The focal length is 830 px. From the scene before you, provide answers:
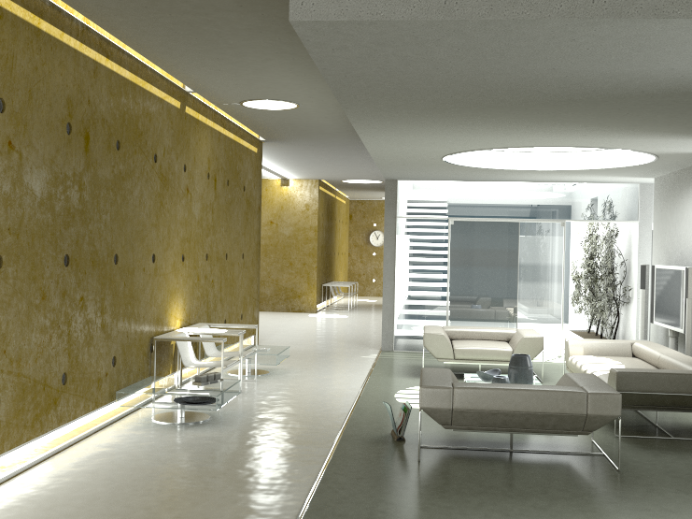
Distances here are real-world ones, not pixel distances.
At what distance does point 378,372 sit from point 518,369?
8.26ft

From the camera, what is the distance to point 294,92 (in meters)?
9.12

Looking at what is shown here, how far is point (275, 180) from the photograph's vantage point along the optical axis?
2047 centimetres

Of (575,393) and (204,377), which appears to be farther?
(204,377)

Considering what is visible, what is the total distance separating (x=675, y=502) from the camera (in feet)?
17.5

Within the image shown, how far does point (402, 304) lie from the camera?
13.1 metres

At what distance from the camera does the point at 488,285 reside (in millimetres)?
12889

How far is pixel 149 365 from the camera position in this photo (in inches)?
325

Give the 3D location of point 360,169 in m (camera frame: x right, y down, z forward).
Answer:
(0.30, -1.92, 17.77)

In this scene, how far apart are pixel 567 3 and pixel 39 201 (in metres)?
3.82

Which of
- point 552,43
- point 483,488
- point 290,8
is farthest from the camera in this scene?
point 483,488

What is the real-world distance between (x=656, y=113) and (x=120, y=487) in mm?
4840

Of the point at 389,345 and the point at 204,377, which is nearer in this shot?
the point at 204,377

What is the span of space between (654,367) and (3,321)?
21.1ft

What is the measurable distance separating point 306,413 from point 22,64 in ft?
13.4

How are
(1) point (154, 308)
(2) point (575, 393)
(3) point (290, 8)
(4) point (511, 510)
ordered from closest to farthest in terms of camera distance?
(3) point (290, 8)
(4) point (511, 510)
(2) point (575, 393)
(1) point (154, 308)

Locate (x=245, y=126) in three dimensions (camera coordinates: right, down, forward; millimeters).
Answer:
(-1487, -1955, 12208)

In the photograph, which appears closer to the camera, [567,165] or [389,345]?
[567,165]

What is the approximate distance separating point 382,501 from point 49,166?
10.9 ft

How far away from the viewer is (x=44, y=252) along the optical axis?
5.93m

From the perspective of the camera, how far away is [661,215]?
11.4m

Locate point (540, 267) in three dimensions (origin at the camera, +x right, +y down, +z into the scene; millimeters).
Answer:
(3004, 130, 12808)

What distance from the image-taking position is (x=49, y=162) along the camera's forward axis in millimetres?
5968
